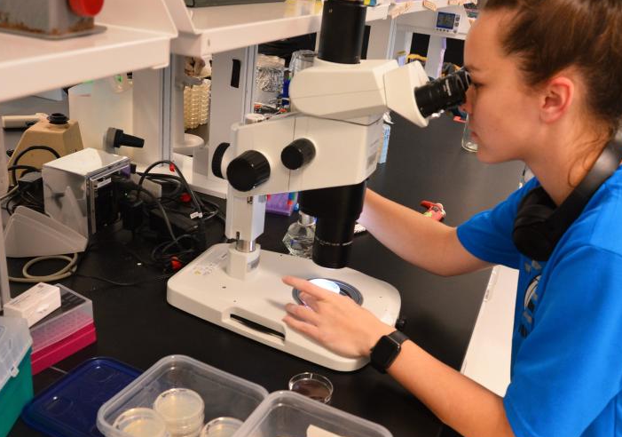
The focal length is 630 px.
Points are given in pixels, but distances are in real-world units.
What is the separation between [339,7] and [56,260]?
2.64 feet

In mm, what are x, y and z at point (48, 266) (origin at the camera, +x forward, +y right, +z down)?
(1314, -549, 100)

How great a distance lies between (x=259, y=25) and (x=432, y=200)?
3.34 feet

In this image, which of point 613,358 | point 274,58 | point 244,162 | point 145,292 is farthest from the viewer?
point 274,58

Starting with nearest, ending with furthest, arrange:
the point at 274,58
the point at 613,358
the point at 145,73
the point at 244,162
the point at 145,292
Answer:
the point at 613,358
the point at 244,162
the point at 145,292
the point at 145,73
the point at 274,58

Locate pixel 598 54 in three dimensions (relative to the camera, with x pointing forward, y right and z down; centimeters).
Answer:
(92, 42, -24)

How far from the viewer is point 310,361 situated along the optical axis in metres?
1.10

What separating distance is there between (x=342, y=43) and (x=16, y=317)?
2.14ft

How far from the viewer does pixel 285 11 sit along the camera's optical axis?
126 centimetres

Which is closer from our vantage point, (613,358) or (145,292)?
(613,358)

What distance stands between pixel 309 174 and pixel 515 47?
37cm

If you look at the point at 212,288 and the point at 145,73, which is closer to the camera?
the point at 212,288

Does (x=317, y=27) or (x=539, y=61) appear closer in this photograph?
(x=539, y=61)

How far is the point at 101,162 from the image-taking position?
147 centimetres

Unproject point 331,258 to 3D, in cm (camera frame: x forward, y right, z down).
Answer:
(113, 4, 7)

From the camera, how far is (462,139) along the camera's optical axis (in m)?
2.58

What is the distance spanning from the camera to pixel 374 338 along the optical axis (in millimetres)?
1058

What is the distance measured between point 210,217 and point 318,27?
0.55m

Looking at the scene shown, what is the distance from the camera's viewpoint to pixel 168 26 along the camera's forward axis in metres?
0.80

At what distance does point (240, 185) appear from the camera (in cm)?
104

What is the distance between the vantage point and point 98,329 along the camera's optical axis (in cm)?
114

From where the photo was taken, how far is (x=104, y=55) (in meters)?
0.70

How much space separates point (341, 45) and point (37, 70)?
19.3 inches
